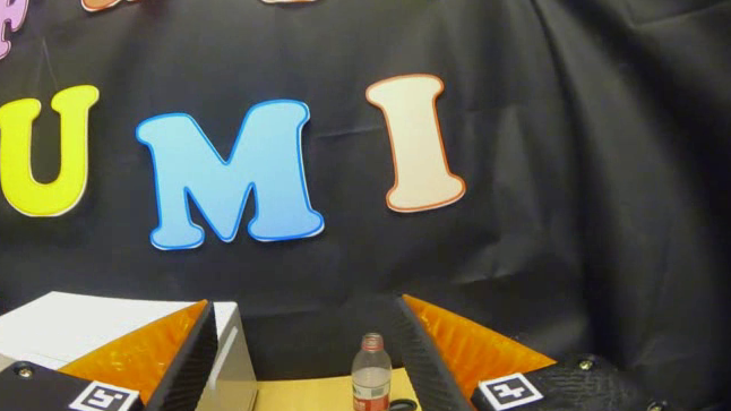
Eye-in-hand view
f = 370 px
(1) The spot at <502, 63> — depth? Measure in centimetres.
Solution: 74 cm
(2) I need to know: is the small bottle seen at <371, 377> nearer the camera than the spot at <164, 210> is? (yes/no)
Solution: Yes
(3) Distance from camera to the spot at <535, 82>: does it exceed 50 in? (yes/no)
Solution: No
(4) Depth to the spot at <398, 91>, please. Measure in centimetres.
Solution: 72 cm
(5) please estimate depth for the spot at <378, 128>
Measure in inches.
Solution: 28 in
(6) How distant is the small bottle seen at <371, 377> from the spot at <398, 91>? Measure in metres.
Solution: 0.61 m
